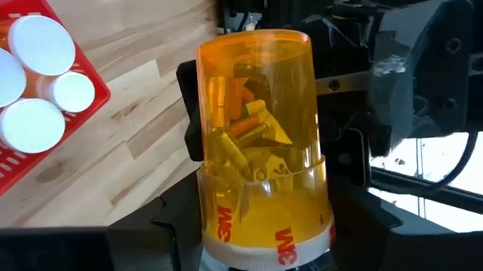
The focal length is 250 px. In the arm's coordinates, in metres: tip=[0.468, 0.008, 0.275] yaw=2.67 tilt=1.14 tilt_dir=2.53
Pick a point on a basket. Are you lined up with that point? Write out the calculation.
Basket: pixel (92, 110)
Where the gripper would land, going straight down: (17, 111)
Gap right in the image ≈ 0.065 m
Gap up in the image ≈ -0.024 m
Image right, in the arm's axes = (cos(yaw), sin(yaw)) = (cos(2.67), sin(2.67)) = (-0.891, 0.454)
Image up, in the arm's axes = (-sin(yaw), cos(yaw)) = (-0.454, -0.891)
Move = gap right × image right + gap up × image up = 0.065 × (-0.891, 0.454) + (-0.024) × (-0.454, -0.891) = (-0.047, 0.051) m
New position = tip + move = (0.468, 0.008) + (-0.047, 0.051) = (0.421, 0.059) m
Length of the move = √((-0.047)² + 0.051²) = 0.069 m
Lined up (within 0.02 m)? 0.069 ≥ 0.02, so no
